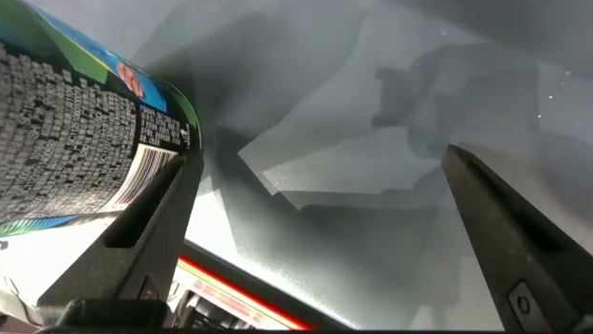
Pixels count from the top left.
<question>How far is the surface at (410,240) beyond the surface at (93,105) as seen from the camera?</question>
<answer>4.2 cm</answer>
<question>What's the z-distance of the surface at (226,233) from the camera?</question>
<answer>13.9 cm</answer>
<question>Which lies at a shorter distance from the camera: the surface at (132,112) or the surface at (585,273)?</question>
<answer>The surface at (585,273)</answer>
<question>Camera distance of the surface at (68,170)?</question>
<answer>8.1 cm</answer>
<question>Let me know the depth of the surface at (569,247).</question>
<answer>7.8 cm</answer>
